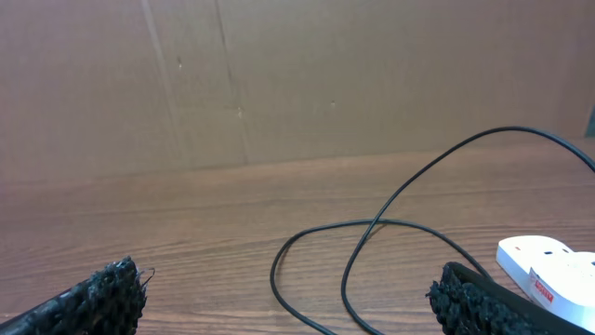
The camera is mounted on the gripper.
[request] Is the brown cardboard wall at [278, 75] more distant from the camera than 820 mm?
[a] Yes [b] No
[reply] [b] No
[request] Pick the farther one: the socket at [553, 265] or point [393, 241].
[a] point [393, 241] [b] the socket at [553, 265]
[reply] [a] point [393, 241]
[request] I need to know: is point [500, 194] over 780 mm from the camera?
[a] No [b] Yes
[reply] [a] No
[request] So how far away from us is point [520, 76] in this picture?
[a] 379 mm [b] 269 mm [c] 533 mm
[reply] [c] 533 mm
